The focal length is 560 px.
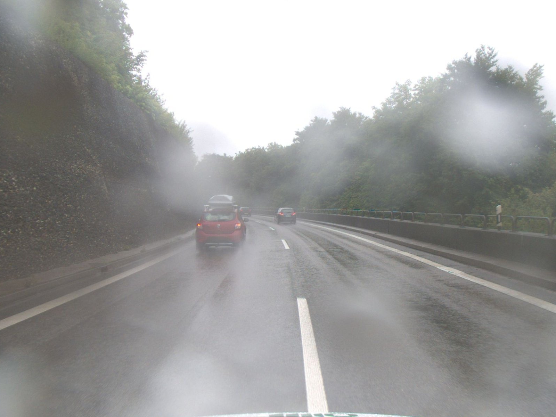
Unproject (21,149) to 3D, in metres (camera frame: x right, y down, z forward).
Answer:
(-5.73, -1.25, 12.60)

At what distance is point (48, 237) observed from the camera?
12909mm

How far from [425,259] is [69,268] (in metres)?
9.92

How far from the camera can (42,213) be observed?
41.9ft

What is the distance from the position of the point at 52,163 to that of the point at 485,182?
25848 millimetres

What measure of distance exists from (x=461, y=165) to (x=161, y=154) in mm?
17683

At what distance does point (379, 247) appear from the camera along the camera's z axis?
21946mm

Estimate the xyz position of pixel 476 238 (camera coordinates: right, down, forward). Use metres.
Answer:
(6.05, 0.86, 16.97)

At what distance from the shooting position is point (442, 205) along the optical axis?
133 feet

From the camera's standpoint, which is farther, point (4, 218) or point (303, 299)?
point (4, 218)

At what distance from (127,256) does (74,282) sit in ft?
16.4

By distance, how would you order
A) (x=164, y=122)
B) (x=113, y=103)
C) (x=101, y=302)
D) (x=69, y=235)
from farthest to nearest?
1. (x=164, y=122)
2. (x=113, y=103)
3. (x=69, y=235)
4. (x=101, y=302)

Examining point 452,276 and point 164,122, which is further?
point 164,122

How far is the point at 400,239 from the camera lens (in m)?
23.5

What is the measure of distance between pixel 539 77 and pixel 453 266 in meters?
30.3

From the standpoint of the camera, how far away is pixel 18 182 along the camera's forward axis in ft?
39.6

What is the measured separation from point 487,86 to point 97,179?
29.0 metres

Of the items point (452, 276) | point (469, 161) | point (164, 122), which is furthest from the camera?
point (164, 122)

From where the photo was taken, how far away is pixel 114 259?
15.9 m

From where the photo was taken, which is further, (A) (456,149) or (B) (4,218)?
(A) (456,149)

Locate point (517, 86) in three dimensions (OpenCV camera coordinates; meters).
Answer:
(14.91, -7.26, 34.72)

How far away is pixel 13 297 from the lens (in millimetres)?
9164

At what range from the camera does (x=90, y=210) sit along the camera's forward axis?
16.2 m
